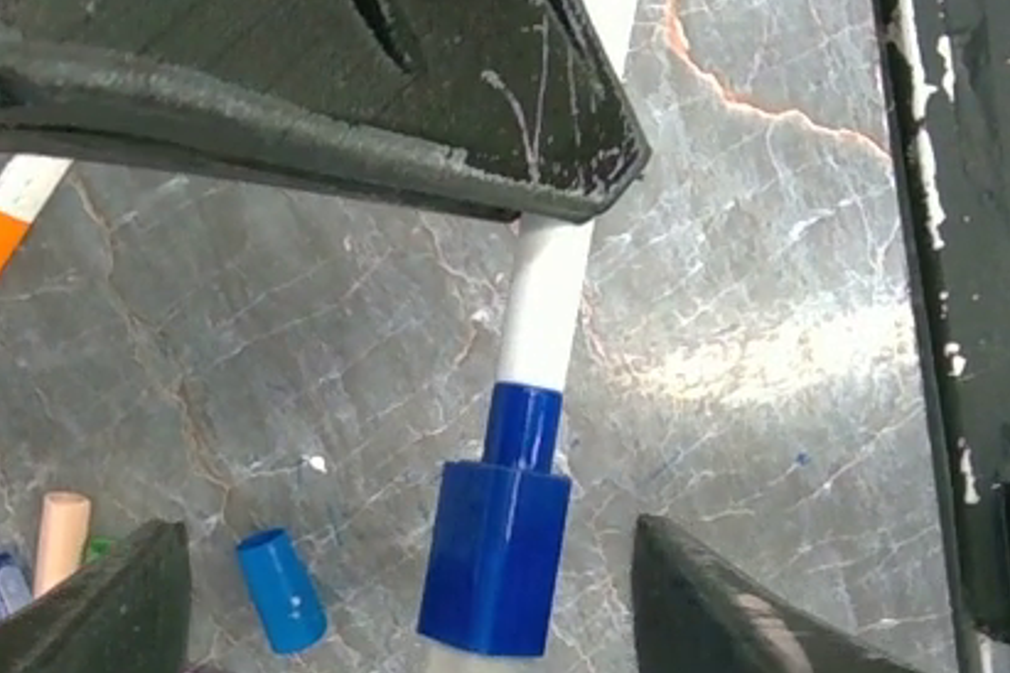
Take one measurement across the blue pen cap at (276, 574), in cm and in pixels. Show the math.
Physical span ≈ 3.3 cm
Edge pixels: (260, 531), (304, 648)
Span in pixels = √((304 − 260)² + (648 − 531)²) = 125 px
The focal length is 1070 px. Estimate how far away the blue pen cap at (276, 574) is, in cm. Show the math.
Depth = focal length × physical span ÷ span in pixels = 1070 × 3.3 ÷ 125 = 28.2 cm
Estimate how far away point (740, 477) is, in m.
0.283
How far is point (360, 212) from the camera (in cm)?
27.1
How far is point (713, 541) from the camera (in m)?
0.286
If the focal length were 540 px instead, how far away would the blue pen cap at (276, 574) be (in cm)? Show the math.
Depth = focal length × physical span ÷ span in pixels = 540 × 3.3 ÷ 125 = 14.3 cm
